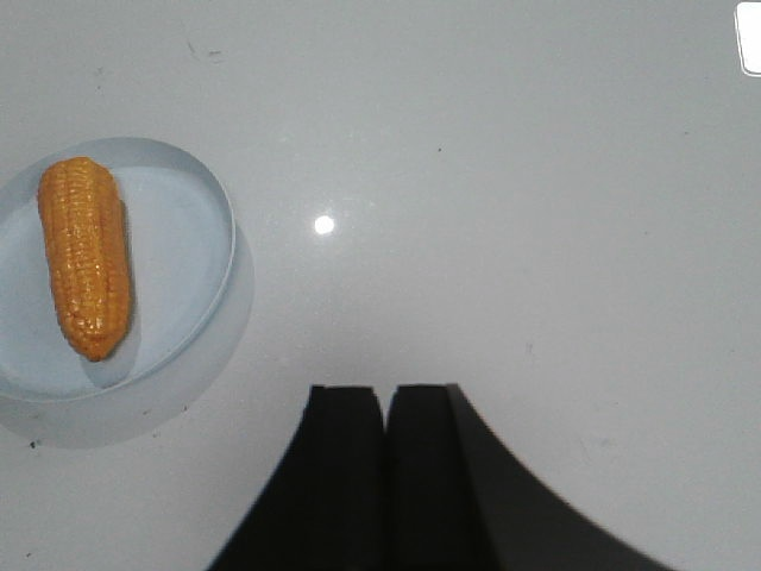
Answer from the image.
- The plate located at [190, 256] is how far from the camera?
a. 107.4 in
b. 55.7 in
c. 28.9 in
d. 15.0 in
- d. 15.0 in
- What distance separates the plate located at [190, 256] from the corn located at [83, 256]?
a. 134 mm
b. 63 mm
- b. 63 mm
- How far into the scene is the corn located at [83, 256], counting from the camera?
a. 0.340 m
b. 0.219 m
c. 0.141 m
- a. 0.340 m
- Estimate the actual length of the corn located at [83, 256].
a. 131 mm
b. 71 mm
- a. 131 mm
